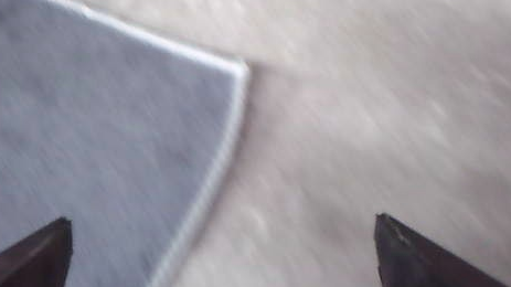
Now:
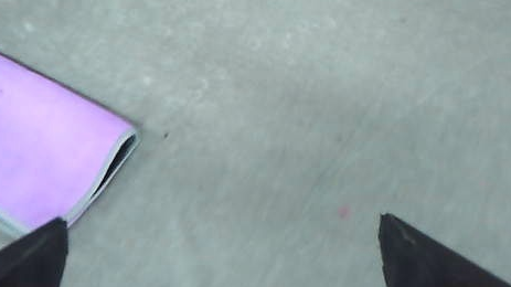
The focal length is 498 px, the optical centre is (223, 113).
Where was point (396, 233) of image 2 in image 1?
on the gripper
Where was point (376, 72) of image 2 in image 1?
out of view
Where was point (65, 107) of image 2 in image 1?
hidden
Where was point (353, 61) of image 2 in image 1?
out of view
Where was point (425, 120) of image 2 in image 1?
out of view
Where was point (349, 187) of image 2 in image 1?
out of view
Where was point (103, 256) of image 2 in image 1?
out of view
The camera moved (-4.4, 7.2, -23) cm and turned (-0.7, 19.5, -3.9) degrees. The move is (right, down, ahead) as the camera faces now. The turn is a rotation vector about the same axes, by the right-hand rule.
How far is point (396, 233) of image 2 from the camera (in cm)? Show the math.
Same point in image 1: it moves with the camera, so can't triangulate
Estimated depth ~ 11.4 cm
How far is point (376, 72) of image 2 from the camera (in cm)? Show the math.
Same point in image 1: out of view, so can't triangulate
Estimated depth ~ 43.7 cm
